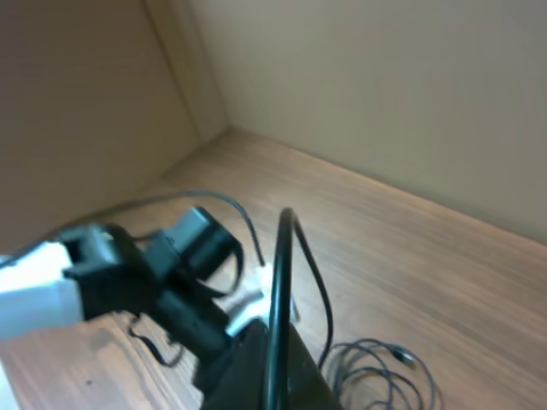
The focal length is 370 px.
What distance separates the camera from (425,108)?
0.646m

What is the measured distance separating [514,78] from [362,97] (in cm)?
26.9

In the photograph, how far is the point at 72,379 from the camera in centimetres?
65.9

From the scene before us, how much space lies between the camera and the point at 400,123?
2.315 feet

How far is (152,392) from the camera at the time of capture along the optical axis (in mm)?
611

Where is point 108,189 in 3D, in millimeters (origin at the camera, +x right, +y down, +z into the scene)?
(-425, -40, 953)

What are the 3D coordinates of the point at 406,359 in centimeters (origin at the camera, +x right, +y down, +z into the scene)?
(20.2, 23.4, 55.9)

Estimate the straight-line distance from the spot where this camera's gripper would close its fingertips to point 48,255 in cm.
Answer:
28.9

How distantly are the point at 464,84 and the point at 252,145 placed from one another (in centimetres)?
59.6

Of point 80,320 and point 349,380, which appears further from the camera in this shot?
point 349,380

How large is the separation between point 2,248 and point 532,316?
1044 mm

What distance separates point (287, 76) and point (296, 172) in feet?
0.749

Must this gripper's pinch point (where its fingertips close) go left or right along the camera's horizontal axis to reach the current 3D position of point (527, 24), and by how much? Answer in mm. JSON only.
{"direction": "right", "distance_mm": 322}

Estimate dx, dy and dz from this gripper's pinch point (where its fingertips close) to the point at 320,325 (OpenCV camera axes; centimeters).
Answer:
(8.0, 17.0, 53.4)

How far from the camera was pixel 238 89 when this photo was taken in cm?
99.9

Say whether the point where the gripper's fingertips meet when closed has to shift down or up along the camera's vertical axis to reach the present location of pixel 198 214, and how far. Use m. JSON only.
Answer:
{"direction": "up", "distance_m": 0.024}

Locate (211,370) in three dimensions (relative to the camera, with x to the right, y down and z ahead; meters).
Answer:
(-0.064, 0.170, 0.378)

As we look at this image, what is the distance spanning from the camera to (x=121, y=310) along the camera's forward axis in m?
0.340

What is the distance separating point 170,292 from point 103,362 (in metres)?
0.408

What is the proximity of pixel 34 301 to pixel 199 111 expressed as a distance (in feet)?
2.719

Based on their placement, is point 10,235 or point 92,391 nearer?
point 92,391

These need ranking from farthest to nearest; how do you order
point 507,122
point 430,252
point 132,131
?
point 132,131
point 430,252
point 507,122

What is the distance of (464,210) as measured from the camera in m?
0.732

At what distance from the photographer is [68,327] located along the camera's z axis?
74.1cm

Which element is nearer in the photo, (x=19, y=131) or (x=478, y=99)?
(x=478, y=99)

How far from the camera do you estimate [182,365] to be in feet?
2.075

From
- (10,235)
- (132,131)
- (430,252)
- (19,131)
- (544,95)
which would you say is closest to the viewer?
(544,95)
